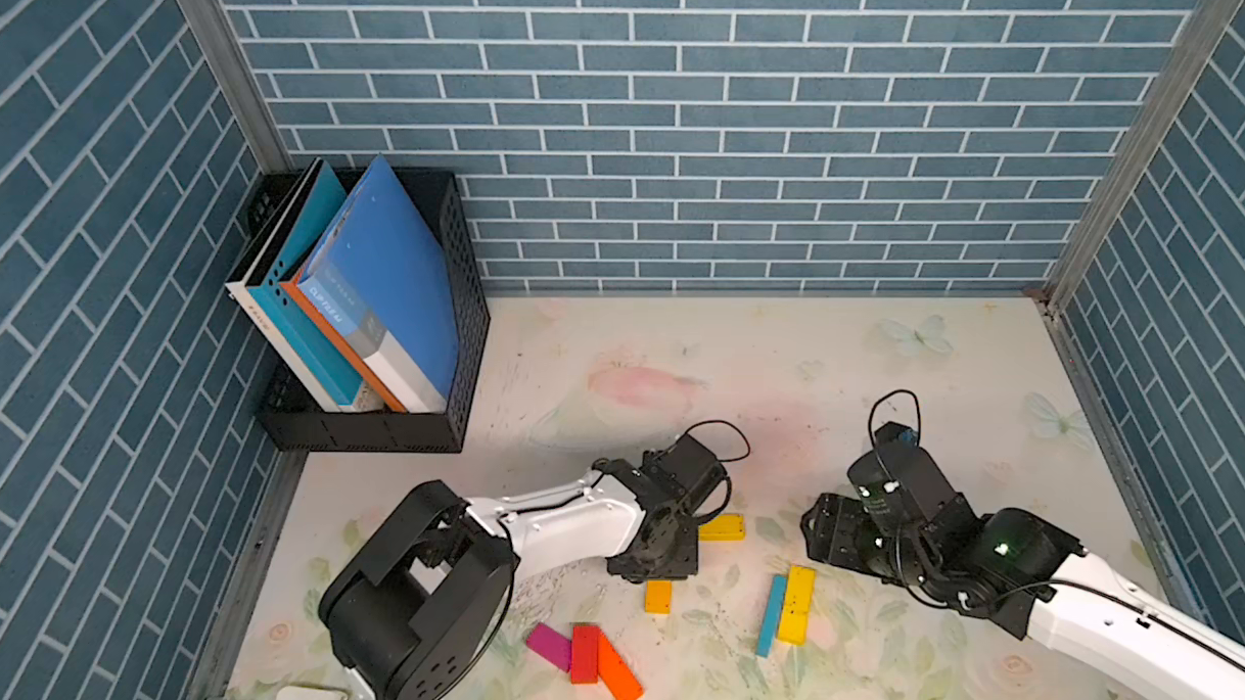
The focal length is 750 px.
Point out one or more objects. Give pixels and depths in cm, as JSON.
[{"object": "magenta block", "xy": [542, 641], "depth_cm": 87.2}, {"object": "red block", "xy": [586, 658], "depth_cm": 84.3}, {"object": "teal long block", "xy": [775, 602], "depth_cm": 88.2}, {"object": "blue book", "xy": [384, 263], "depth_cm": 97.9}, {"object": "black mesh file basket", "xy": [290, 411], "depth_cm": 105.3}, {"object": "orange block", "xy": [616, 675], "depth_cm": 85.1}]
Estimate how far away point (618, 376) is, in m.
1.140
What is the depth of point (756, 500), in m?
1.002
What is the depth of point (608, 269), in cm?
124.1
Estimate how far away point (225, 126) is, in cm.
97.1
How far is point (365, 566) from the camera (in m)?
0.509
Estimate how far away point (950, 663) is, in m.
0.869
